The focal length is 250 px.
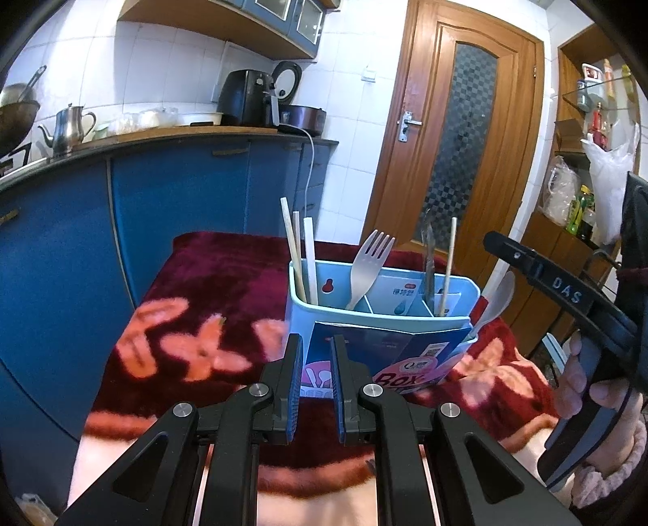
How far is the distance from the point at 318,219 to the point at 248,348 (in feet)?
4.586

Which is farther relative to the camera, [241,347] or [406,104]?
[406,104]

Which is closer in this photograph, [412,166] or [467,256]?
[412,166]

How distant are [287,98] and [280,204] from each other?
760 millimetres

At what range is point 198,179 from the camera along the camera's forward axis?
1.836 ft

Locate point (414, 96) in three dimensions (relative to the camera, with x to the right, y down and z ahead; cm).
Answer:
(51.2, -97.1, 101.0)

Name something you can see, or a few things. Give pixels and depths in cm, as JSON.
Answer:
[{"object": "light blue utensil caddy", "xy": [381, 320], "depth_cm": 15.9}, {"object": "wooden door", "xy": [462, 154], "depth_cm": 107.5}, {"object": "fork", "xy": [371, 267], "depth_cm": 21.1}, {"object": "air fryer", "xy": [247, 97], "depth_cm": 80.5}, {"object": "spoon", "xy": [498, 300], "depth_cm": 19.0}, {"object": "dark red flowered cloth", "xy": [211, 283], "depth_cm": 32.9}]

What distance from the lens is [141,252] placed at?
0.472 metres

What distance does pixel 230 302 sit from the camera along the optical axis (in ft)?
1.004

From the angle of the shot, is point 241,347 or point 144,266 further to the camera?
point 144,266

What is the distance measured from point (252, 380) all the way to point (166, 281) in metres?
0.195

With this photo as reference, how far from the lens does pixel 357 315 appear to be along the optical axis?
0.513 feet

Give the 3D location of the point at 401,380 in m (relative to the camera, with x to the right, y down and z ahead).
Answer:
(0.074, 0.093, 0.202)

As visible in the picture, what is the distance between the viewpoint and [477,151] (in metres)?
1.031

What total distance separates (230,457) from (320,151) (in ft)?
4.462

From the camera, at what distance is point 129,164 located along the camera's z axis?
354 millimetres

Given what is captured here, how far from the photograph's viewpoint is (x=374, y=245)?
0.663 ft

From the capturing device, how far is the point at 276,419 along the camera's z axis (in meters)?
0.068
